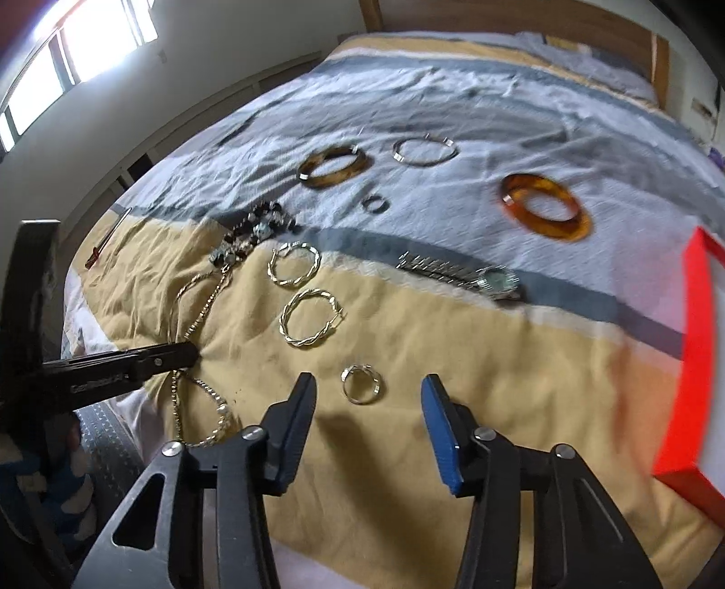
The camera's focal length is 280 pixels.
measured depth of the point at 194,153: 46 centimeters
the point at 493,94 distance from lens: 37 centimeters
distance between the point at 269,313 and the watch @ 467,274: 13 centimeters
